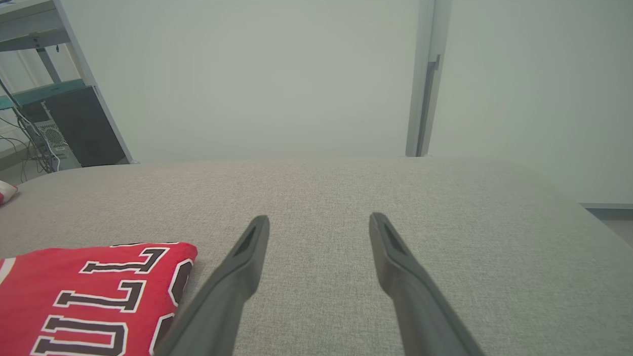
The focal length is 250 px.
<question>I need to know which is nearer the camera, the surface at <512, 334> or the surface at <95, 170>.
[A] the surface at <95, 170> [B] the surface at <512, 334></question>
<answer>B</answer>
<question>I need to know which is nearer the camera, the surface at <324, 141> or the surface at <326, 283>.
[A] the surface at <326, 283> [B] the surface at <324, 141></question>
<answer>A</answer>
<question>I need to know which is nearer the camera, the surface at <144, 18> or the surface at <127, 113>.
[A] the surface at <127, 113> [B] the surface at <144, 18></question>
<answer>B</answer>
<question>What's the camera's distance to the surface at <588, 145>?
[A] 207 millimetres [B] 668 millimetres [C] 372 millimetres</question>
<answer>B</answer>
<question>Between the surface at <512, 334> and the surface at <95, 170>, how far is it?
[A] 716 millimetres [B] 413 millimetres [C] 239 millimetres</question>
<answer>A</answer>
